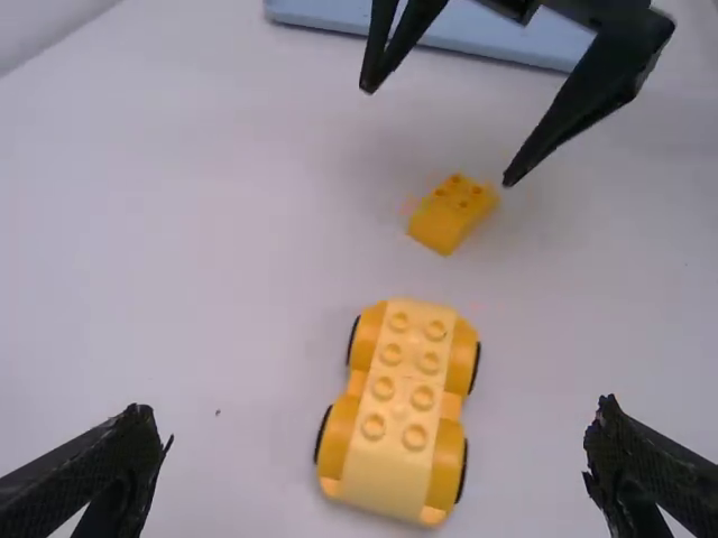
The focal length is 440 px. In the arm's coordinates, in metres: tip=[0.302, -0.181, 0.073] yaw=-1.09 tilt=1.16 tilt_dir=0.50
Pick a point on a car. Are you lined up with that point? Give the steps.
Car: at (401, 420)
Where the gripper would land, going straight down: (382, 520)
Offset right in the image: about 0.008 m
Offset up in the image: about 0.031 m
Image right, in the arm's axes = (cos(yaw), sin(yaw)) = (cos(-1.09), sin(-1.09)) = (0.462, -0.887)
Image up, in the arm's axes = (-sin(yaw), cos(yaw)) = (0.887, 0.462)
Move = offset right * image right + offset up * image up = 0.008 * (0.462, -0.887) + 0.031 * (0.887, 0.462) = (0.031, 0.007) m
Target = tip + move = (0.302, -0.181) + (0.031, 0.007) = (0.333, -0.174) m
Distance to move = sqrt(0.031^2 + 0.007^2) = 0.032 m
Lined up (within 0.02 m)? 0.032 >= 0.02, so no
